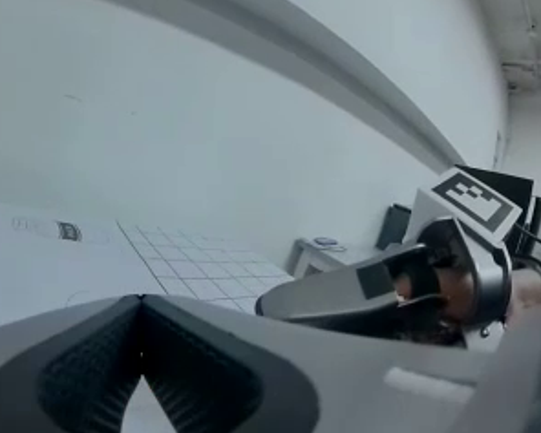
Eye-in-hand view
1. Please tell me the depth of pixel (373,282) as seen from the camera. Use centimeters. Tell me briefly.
Measured from the camera, pixel (373,282) is 16.5cm away.
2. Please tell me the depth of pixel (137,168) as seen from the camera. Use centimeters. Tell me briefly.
Measured from the camera, pixel (137,168) is 66.5cm away.
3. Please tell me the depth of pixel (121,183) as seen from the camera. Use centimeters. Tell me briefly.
Measured from the camera, pixel (121,183) is 64.9cm away.
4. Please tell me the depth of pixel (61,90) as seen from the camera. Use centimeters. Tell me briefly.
Measured from the camera, pixel (61,90) is 47.0cm away.
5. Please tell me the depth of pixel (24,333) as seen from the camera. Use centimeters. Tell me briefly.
Measured from the camera, pixel (24,333) is 5.8cm away.
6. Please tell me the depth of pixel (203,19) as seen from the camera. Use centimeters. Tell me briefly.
Measured from the camera, pixel (203,19) is 64.2cm away.
